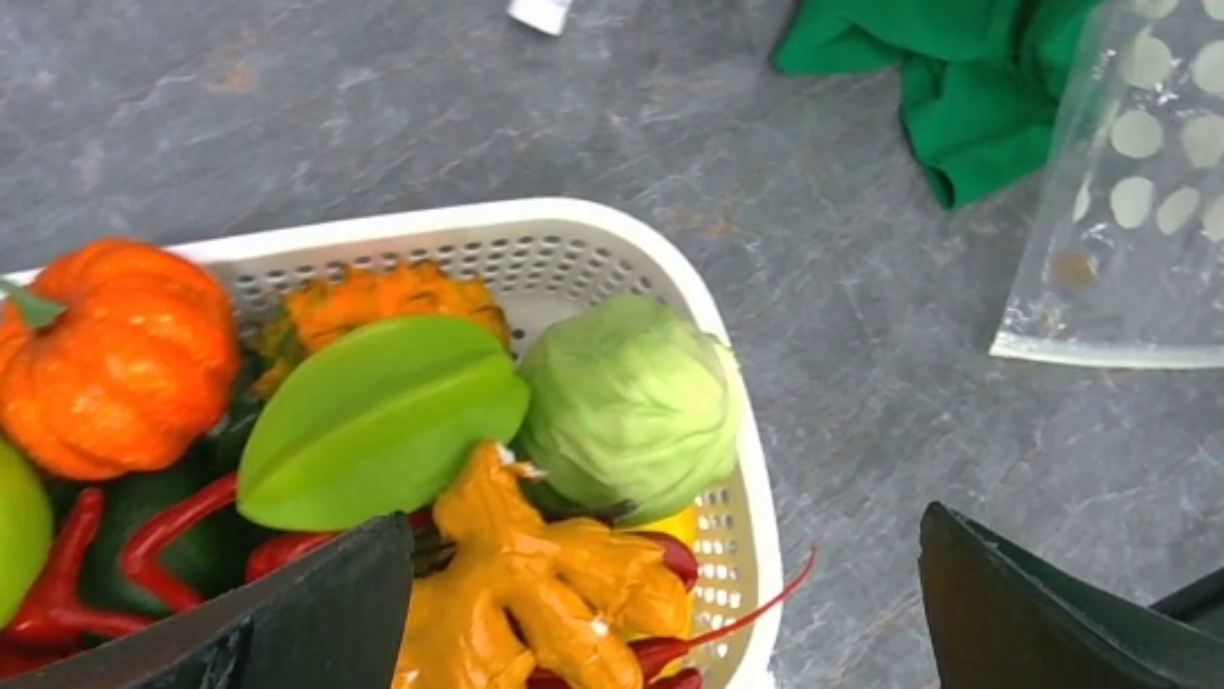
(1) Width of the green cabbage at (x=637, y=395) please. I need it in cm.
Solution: around 9.0 cm
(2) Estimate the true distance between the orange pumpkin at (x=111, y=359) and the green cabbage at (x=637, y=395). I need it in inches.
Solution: around 6.6 in
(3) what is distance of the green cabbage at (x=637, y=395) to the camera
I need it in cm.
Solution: around 31.2 cm
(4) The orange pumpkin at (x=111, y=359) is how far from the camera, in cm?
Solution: around 27.1 cm
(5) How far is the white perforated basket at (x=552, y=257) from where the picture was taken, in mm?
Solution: around 409 mm
